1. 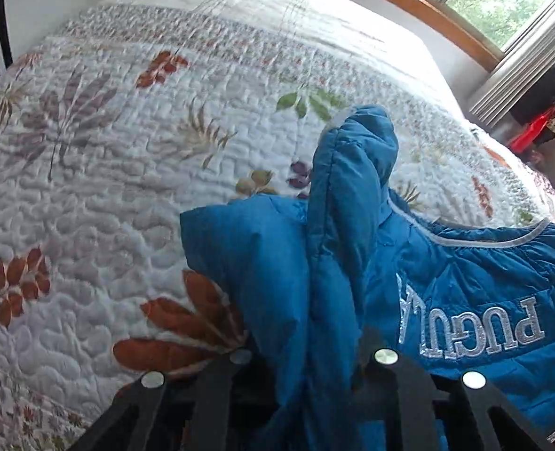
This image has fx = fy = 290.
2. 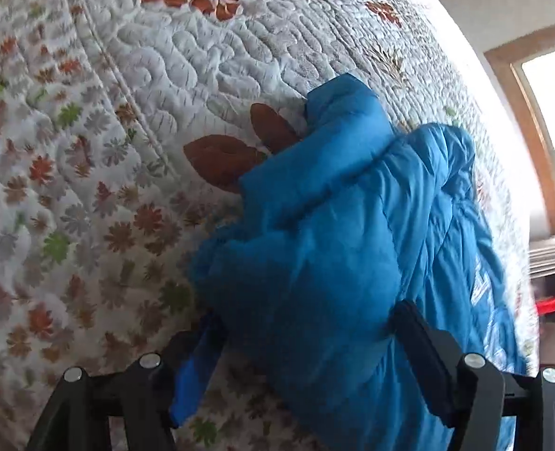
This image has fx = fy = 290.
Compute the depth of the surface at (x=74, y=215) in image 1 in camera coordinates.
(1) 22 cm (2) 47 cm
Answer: (1) 22 cm
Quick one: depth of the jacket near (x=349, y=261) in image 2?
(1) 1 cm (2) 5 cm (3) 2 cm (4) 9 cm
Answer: (4) 9 cm
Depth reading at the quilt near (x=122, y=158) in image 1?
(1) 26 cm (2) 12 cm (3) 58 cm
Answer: (1) 26 cm
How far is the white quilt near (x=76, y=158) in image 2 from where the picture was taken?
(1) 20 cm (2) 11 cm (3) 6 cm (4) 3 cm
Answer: (2) 11 cm
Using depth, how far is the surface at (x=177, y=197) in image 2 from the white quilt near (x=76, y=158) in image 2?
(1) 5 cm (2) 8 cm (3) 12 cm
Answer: (1) 5 cm
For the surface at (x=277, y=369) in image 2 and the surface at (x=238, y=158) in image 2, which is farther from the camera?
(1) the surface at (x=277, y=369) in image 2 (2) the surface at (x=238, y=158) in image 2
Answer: (2) the surface at (x=238, y=158) in image 2
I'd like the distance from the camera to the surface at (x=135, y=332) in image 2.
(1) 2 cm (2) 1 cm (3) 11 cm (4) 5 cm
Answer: (3) 11 cm
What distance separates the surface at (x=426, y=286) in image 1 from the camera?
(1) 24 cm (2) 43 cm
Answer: (1) 24 cm
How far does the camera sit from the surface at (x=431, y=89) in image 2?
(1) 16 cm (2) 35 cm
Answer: (2) 35 cm
